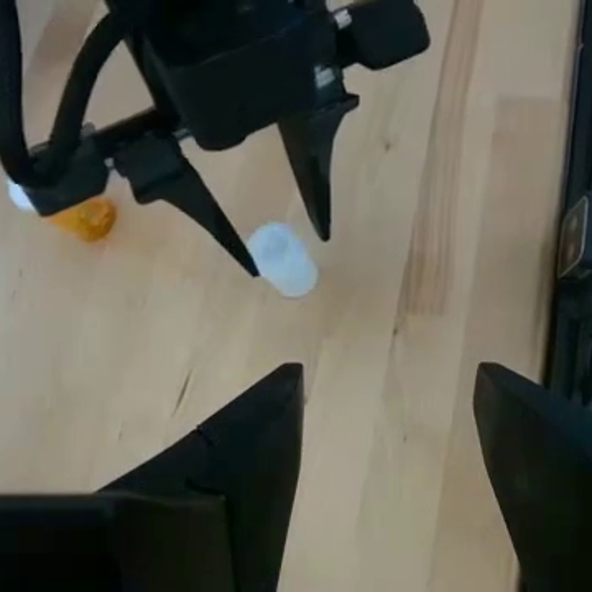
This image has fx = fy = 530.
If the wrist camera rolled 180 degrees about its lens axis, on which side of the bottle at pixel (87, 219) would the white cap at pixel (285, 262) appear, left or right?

left

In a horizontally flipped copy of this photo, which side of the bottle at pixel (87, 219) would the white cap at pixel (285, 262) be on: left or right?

left

